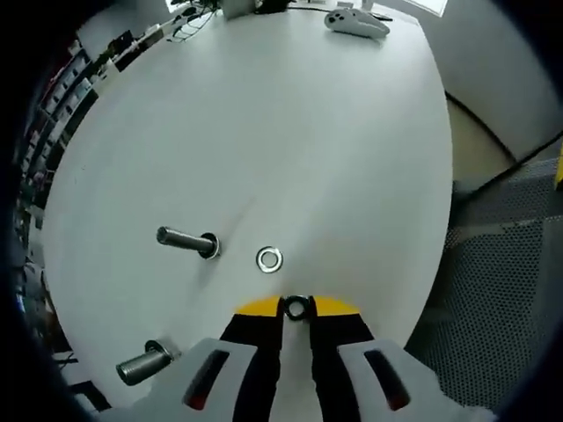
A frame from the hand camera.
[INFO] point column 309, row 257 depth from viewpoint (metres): 0.13
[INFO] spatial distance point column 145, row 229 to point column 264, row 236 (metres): 0.13
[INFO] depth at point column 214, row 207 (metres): 0.15
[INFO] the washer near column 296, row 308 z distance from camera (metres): 0.12
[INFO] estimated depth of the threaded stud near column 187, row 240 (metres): 0.10
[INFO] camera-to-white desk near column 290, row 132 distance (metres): 0.16
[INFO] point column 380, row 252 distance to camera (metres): 0.13
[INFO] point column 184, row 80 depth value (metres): 0.21
